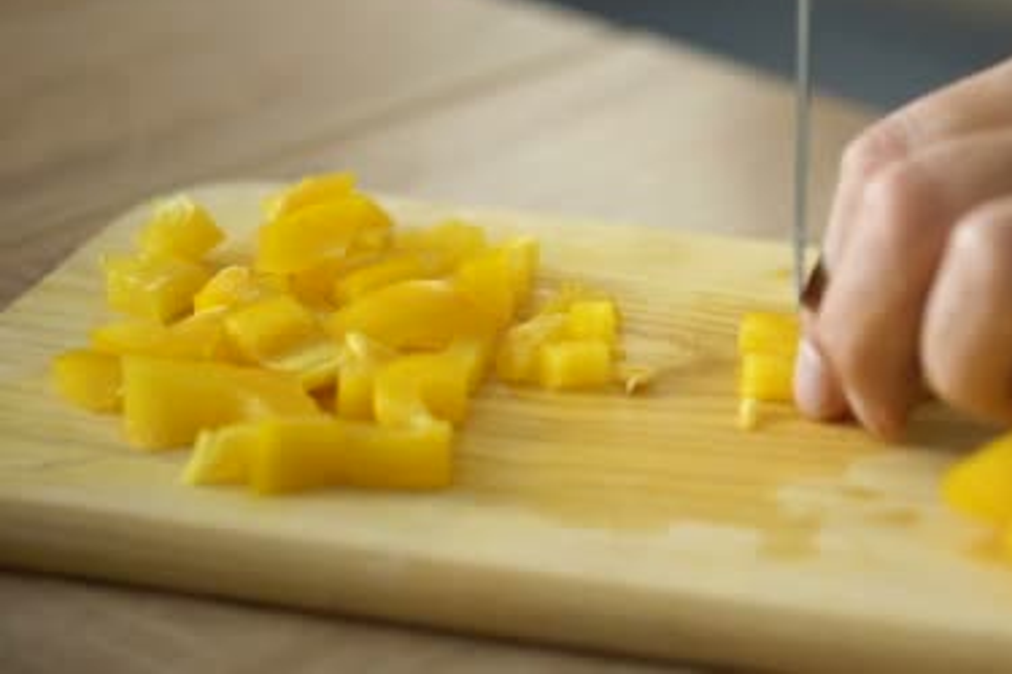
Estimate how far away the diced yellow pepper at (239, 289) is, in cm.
81.6
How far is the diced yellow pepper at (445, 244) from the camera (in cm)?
85.1
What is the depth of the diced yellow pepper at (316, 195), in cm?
84.8
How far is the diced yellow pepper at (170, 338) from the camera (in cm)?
79.0
